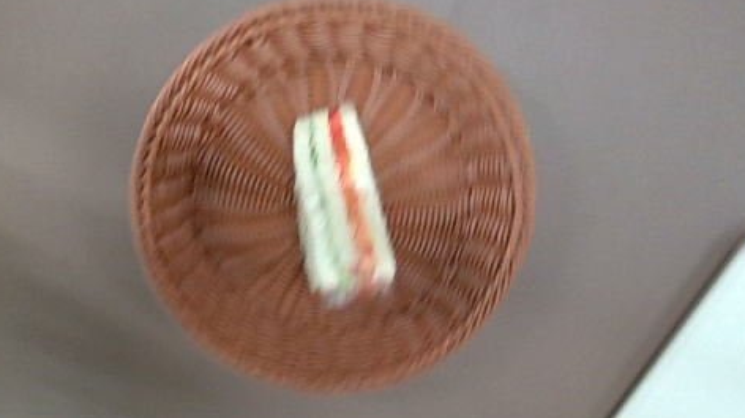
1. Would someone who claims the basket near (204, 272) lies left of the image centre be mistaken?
no
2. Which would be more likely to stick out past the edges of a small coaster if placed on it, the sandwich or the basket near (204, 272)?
the basket
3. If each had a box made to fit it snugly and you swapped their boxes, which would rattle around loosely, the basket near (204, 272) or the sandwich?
the sandwich
